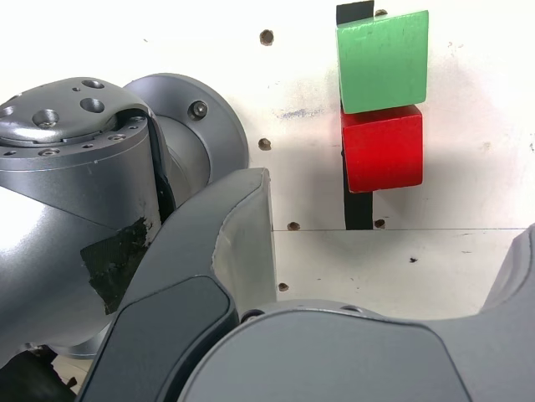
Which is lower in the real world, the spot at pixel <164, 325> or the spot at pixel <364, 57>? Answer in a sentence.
It's the spot at pixel <364, 57>.
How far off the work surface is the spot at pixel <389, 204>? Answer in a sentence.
It's 0.0 cm up.
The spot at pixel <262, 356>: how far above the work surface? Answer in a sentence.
Its height is 17.9 cm.
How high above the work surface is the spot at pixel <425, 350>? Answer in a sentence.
It's 17.6 cm up.
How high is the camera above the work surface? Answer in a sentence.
The camera is at 21.2 cm.
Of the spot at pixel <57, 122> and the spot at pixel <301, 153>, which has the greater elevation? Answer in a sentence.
It's the spot at pixel <57, 122>.
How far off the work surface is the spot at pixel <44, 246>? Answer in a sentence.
It's 13.7 cm up.
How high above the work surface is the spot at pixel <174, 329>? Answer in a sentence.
Its height is 17.3 cm.
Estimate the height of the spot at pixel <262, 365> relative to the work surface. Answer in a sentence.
Its height is 18.0 cm.
